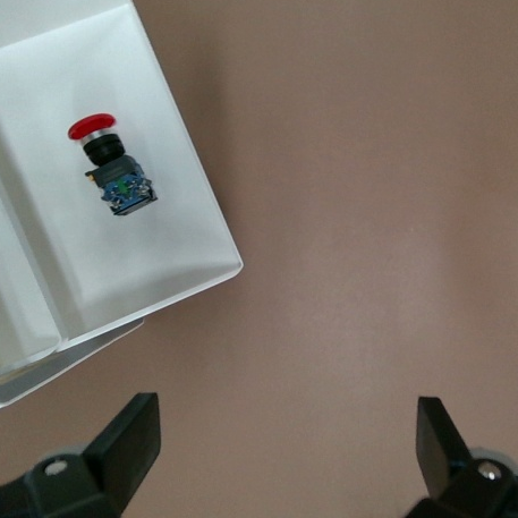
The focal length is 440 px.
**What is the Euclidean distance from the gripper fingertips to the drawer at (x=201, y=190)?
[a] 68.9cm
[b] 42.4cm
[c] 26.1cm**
[c] 26.1cm

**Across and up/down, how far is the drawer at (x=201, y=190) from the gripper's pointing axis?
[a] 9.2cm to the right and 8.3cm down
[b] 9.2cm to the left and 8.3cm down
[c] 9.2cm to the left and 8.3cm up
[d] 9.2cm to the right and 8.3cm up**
[c] 9.2cm to the left and 8.3cm up

